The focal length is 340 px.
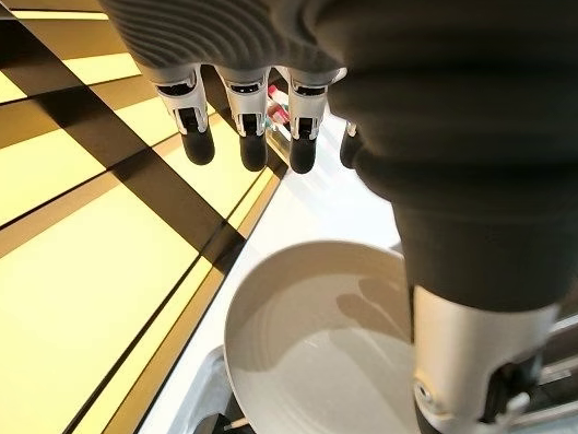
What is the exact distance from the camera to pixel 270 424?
9.94 inches

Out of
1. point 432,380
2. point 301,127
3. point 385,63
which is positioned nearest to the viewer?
point 385,63

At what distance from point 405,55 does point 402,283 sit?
21.7 cm

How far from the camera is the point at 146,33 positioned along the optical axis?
0.08 metres

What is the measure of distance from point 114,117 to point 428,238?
82.2 cm

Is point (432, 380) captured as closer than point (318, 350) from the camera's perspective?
Yes

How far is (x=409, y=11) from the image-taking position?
48 mm

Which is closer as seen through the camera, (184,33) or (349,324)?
(184,33)

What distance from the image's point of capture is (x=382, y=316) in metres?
0.26

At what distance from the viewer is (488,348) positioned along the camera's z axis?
67 millimetres

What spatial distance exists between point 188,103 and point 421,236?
0.380 feet

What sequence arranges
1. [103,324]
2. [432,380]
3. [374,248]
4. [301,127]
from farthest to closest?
[103,324]
[374,248]
[301,127]
[432,380]

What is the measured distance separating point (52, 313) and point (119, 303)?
0.12 metres

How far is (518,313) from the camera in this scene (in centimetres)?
6.2

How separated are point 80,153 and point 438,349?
886 millimetres

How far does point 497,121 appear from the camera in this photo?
0.05 m

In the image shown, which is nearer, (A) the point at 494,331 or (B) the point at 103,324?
(A) the point at 494,331

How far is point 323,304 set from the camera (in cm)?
26.9

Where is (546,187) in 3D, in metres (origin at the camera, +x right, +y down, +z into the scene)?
(0.037, -0.004, 0.052)

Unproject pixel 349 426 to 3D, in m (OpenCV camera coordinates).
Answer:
(0.044, 0.153, 0.249)

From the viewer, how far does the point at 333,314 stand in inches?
10.56

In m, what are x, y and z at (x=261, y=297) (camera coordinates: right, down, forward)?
(-0.022, 0.065, 0.270)

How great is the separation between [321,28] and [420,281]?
1.98 inches
